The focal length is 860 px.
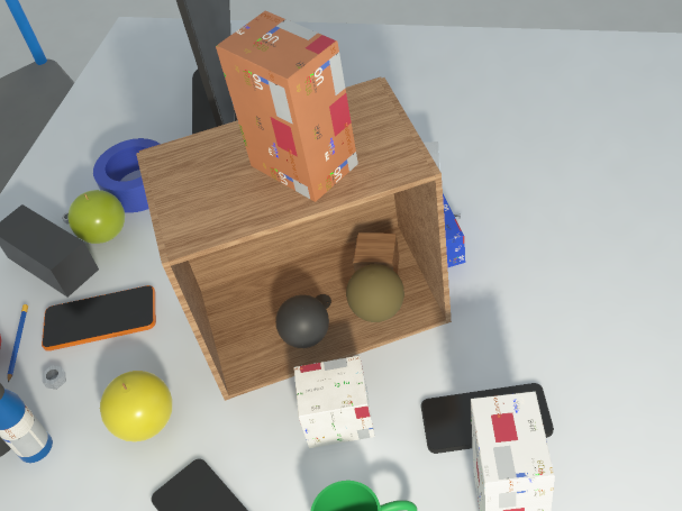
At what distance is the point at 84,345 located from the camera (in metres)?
1.144

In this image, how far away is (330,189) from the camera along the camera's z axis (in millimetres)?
895

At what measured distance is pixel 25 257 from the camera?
1201 millimetres

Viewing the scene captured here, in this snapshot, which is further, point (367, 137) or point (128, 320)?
point (128, 320)

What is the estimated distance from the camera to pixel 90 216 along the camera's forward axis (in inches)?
47.61

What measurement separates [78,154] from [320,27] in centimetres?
48.5

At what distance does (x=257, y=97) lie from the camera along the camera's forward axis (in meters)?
0.823

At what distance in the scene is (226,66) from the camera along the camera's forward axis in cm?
82.7

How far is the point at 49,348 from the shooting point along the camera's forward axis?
114.0 centimetres

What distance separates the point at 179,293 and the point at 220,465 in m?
0.231

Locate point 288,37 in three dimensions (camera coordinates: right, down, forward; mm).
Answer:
(-50, -206, 807)

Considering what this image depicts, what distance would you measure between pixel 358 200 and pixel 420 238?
0.208 metres

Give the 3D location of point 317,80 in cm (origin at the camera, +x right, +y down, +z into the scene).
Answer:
(-2.2, -16.4, 79.8)

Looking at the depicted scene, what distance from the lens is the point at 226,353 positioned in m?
1.095

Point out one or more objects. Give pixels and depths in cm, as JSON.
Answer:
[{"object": "ball", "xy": [375, 293], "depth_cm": 104.1}, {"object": "bottle", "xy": [12, 420], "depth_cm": 97.3}, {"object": "block", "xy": [45, 249], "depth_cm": 118.4}]

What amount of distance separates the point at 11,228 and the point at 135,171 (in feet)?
0.715

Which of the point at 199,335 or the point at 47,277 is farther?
the point at 47,277
